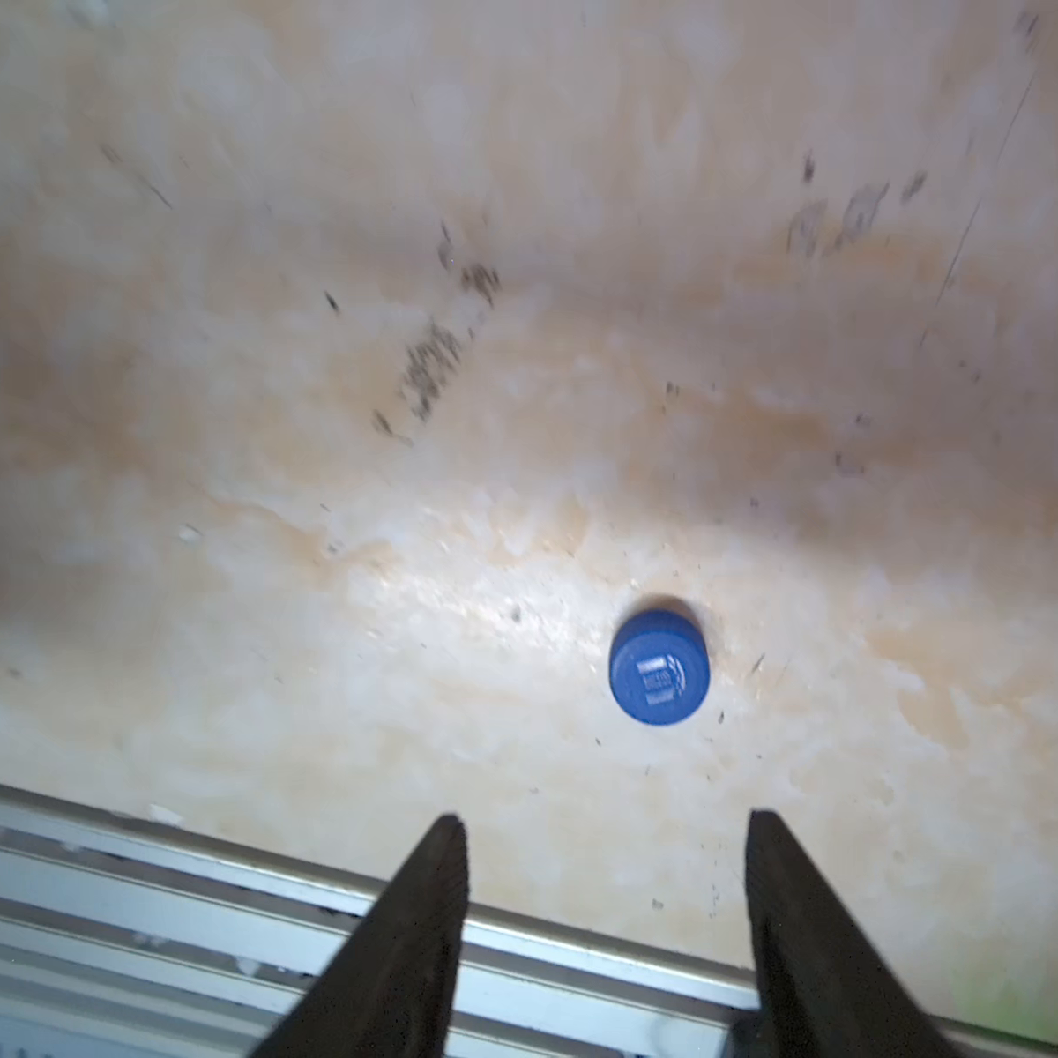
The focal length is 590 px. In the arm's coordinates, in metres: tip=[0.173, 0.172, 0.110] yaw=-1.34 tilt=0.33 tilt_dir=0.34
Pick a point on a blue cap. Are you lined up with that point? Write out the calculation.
Blue cap: pixel (658, 680)
Going straight down, the gripper lands at: (621, 656)
Gap right in the picture: about 0.011 m
Gap up in the picture: about -0.007 m
Picture right, in the arm's axes = (cos(yaw), sin(yaw)) = (cos(-1.34), sin(-1.34)) = (0.229, -0.973)
Picture up, in the arm's axes = (-sin(yaw), cos(yaw)) = (0.973, 0.229)
Move = gap right * picture right + gap up * picture up = 0.011 * (0.229, -0.973) + (-0.007) * (0.973, 0.229) = (-0.004, -0.012) m
Goal = tip + move = (0.173, 0.172) + (-0.004, -0.012) = (0.169, 0.160) m
Length of the move = sqrt((-0.004)^2 + (-0.012)^2) = 0.013 m
Lined up (within 0.02 m)? 0.013 < 0.02, so yes
